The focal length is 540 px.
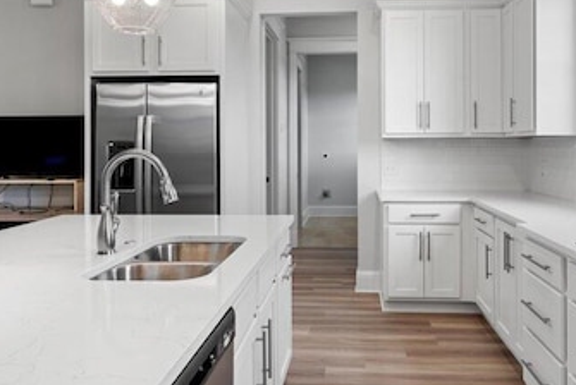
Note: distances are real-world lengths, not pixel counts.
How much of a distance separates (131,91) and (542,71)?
2864 mm

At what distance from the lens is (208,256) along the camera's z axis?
229 centimetres

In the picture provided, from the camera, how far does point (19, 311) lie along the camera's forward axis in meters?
1.29

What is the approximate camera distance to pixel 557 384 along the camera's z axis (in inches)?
85.1

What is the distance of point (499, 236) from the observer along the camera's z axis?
3168mm

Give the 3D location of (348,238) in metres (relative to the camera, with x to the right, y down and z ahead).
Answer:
(0.81, 0.58, 7.24)

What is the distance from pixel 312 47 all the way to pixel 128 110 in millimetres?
3449

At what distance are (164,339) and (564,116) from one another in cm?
311

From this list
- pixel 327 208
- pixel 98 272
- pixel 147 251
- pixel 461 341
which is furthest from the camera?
pixel 327 208

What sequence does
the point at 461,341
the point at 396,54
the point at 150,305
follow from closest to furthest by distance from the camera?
1. the point at 150,305
2. the point at 461,341
3. the point at 396,54

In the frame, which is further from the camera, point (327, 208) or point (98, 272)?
point (327, 208)

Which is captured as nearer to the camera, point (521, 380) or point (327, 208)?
point (521, 380)

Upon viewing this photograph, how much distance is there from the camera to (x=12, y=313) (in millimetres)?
1281

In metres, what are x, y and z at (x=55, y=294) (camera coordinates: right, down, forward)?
(-0.58, 0.25, 1.44)

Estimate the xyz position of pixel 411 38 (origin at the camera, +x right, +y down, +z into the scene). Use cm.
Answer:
(97, -120, 409)

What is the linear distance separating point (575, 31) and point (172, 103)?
279cm

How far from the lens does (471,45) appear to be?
4.03 m

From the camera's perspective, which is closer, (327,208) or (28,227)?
(28,227)

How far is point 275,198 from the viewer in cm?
598

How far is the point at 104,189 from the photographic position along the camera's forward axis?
76.4 inches

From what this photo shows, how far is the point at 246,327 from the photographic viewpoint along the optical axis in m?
1.75

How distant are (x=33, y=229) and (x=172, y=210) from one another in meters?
1.65

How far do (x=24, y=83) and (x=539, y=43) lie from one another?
4.19 meters
